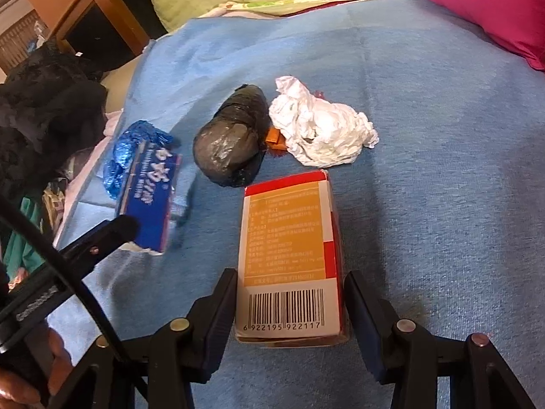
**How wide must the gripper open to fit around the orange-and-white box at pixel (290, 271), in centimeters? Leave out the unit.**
4.6

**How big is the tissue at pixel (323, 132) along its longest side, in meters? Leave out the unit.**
0.067

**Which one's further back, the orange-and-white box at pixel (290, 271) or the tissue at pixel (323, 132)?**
tissue

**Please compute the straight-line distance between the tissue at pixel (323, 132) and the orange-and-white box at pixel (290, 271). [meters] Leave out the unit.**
0.096

